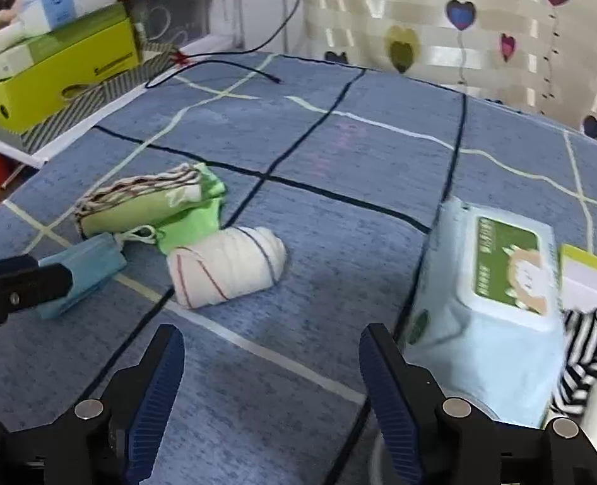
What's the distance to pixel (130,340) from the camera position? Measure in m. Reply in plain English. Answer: Pixel (130,340) lies at roughly 0.251 m from the camera.
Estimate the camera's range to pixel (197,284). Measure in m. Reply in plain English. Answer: Pixel (197,284) sits 0.247 m from the camera.
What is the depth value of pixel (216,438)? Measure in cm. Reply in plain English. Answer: Measured from the camera, pixel (216,438) is 20.8 cm away.
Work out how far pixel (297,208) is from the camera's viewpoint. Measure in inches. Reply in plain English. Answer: The distance from the camera to pixel (297,208) is 13.4 in.
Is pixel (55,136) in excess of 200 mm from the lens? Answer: Yes
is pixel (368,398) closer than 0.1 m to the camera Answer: No
